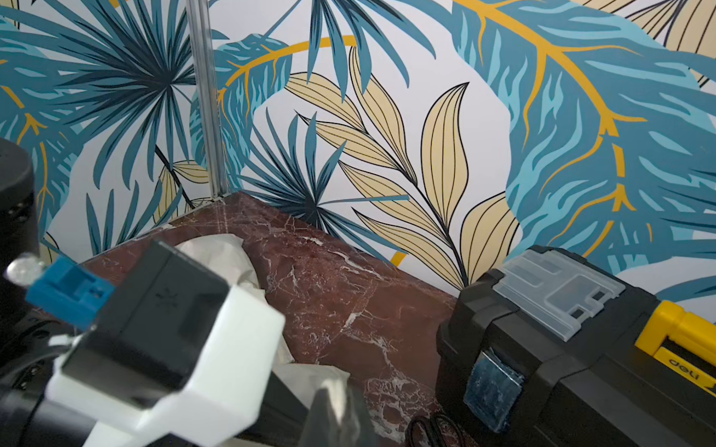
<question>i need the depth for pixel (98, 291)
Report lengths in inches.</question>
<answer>approx. 3.5 inches</answer>
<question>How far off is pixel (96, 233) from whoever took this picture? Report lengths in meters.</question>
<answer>approx. 0.706 meters</answer>
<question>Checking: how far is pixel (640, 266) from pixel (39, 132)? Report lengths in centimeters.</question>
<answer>approx. 95.0 centimeters</answer>
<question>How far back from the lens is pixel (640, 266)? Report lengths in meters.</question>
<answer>approx. 0.502 meters</answer>
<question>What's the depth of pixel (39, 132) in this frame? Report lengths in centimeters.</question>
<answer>approx. 56.3 centimeters</answer>
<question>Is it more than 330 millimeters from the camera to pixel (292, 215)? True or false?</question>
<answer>true</answer>
